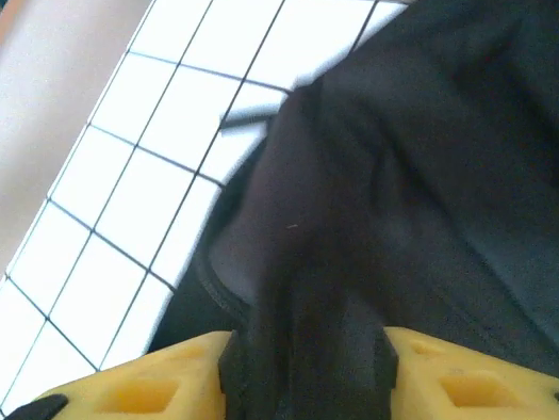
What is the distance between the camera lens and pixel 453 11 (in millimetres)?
242

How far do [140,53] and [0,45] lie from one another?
14.4cm

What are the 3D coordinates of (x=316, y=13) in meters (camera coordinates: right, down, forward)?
(0.034, -0.181, 0.379)

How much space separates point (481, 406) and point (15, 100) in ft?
1.845

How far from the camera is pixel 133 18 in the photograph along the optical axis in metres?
0.551

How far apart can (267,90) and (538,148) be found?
0.780ft

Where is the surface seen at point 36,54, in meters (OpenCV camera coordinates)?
(-0.282, -0.180, 0.492)

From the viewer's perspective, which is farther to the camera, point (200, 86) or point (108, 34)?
point (108, 34)

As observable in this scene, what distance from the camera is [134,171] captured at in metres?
0.444

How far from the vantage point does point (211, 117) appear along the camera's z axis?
41.0 centimetres

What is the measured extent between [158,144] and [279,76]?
0.148 meters

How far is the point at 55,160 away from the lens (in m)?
0.534

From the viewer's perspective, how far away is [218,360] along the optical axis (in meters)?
0.080

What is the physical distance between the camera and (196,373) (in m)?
0.072

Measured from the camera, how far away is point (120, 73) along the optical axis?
0.507 metres

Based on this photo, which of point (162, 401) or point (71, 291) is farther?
point (71, 291)

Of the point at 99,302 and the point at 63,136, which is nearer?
the point at 99,302

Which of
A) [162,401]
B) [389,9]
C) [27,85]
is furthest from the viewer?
[27,85]

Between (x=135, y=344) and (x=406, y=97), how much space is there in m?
0.304

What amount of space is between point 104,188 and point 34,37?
19.9cm

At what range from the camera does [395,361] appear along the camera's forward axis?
3.11 inches

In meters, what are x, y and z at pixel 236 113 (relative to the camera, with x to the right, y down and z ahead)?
(-0.040, -0.091, 0.394)

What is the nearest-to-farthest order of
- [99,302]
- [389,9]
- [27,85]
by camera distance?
[389,9]
[99,302]
[27,85]
